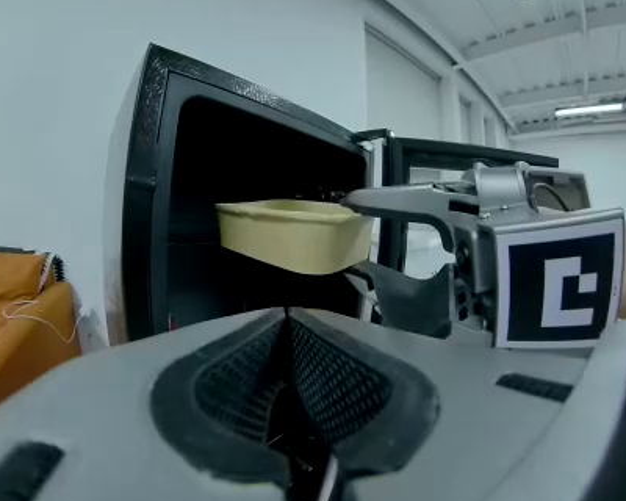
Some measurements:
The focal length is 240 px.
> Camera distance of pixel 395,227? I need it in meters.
About 0.361m
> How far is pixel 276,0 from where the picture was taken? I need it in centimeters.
About 86.8cm
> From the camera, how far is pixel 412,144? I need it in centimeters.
About 33.7cm
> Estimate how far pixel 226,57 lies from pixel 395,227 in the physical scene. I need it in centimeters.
About 110.9cm
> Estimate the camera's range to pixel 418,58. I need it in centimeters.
About 199.5cm
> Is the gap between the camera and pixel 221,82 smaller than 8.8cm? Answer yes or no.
No
